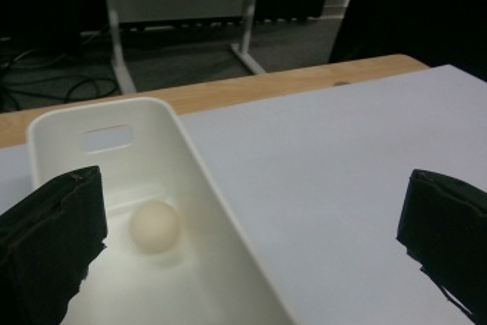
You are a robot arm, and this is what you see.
How far should the cream-white ball near column 154, row 228 move left/right, up/down and forward/back, in the camera's frame, to reach where the white bin near column 189, row 291 is? Give it in inches. right 1.1, down 1.8, back 0.3
Does the cream-white ball measure less than 0.7 inches in width? Nope.
